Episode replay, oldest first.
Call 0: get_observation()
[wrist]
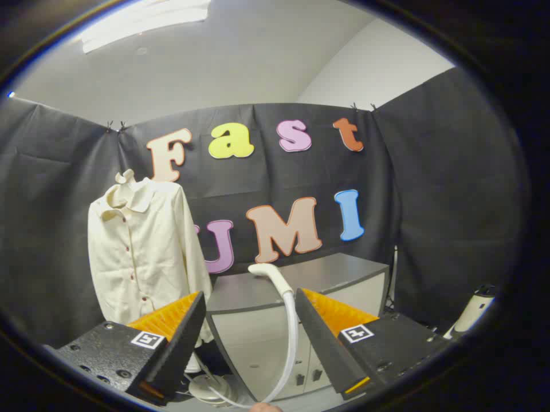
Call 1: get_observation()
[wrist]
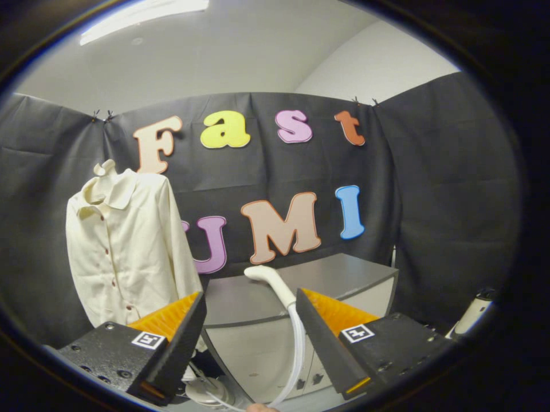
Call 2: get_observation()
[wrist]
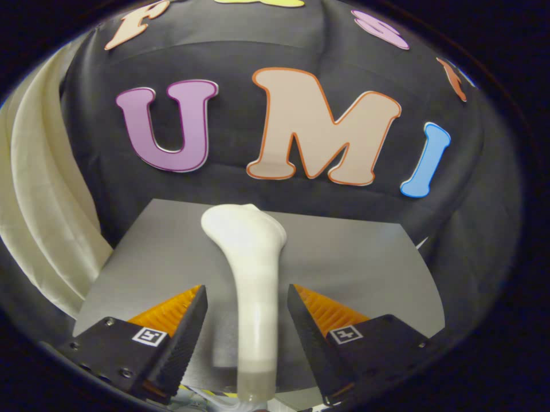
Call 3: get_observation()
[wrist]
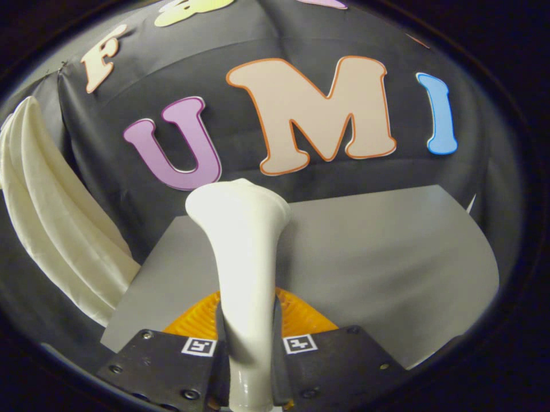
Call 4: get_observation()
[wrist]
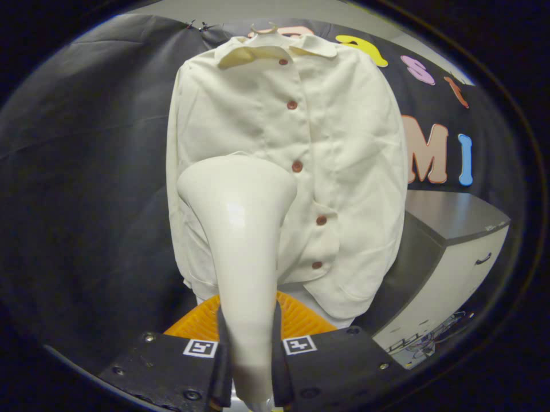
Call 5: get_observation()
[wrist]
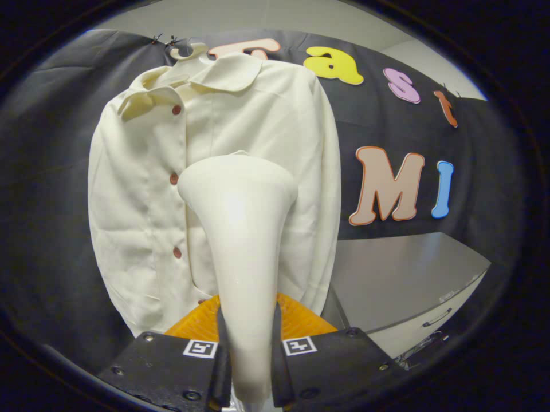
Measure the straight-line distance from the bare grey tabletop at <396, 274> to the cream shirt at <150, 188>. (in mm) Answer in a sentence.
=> I'd say 444 mm.
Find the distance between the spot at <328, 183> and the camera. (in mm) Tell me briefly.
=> Depth: 222 mm.
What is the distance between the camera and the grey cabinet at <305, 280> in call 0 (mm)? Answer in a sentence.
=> I'd estimate 497 mm.
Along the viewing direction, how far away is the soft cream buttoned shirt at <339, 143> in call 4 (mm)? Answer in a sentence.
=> I'd estimate 210 mm.
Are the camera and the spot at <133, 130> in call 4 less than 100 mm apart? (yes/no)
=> No
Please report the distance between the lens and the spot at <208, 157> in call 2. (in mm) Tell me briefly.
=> 381 mm from the camera.
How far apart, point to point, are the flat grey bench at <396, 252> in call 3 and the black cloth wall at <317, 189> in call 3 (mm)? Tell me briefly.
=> About 263 mm.
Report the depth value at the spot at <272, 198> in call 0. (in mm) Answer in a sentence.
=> I'd estimate 871 mm.
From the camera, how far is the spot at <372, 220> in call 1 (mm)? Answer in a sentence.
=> It's roughly 840 mm from the lens.
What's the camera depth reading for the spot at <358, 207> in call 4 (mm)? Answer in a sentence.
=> It's about 222 mm away.
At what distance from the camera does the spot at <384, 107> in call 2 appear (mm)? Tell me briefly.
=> Roughly 310 mm from the viewpoint.
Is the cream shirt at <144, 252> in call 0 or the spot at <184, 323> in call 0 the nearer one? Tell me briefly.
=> The spot at <184, 323> in call 0, I think.
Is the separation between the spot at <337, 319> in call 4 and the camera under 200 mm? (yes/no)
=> No
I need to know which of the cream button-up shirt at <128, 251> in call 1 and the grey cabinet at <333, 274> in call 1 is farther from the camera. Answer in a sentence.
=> The grey cabinet is farther.
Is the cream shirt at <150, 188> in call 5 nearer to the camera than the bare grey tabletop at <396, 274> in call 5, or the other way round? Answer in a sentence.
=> The cream shirt is in front.
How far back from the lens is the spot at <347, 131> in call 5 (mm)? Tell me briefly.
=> Maybe 521 mm.
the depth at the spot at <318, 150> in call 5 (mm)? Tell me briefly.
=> Looks like 194 mm.
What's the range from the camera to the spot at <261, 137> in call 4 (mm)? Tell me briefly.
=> Estimated at 214 mm.
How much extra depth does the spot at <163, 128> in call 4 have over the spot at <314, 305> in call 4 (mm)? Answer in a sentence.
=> The gap is 91 mm.
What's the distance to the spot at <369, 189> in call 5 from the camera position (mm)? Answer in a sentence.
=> I'd estimate 565 mm.
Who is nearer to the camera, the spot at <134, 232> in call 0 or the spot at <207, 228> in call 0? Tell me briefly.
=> The spot at <134, 232> in call 0, I think.
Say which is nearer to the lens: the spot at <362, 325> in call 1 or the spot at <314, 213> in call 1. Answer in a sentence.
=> The closer one is the spot at <362, 325> in call 1.
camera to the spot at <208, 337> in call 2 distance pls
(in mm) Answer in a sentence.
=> That's 147 mm.
